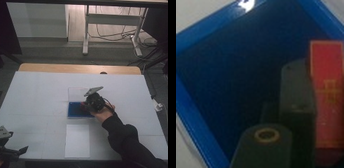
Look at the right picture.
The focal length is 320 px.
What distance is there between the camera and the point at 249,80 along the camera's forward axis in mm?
137

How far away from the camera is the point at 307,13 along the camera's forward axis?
14.6cm

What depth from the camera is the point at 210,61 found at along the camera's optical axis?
143mm

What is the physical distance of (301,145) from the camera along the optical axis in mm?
79

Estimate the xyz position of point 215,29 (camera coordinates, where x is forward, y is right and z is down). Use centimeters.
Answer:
(14.9, -2.0, -2.6)

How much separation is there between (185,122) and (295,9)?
2.80 inches

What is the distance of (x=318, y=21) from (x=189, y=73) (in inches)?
2.47

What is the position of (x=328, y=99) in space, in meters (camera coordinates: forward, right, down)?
(0.092, 0.021, 0.004)

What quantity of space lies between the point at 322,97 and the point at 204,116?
0.193 ft

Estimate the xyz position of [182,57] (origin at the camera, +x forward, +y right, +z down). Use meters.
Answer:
(0.146, -0.034, -0.012)

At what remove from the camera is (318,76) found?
0.095 metres

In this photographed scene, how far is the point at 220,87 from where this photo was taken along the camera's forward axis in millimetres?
138

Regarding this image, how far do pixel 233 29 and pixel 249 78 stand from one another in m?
0.027

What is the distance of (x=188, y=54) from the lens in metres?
0.146

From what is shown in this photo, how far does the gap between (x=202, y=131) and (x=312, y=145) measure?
0.063m

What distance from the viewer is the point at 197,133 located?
131 mm

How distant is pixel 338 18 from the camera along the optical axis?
5.53 inches
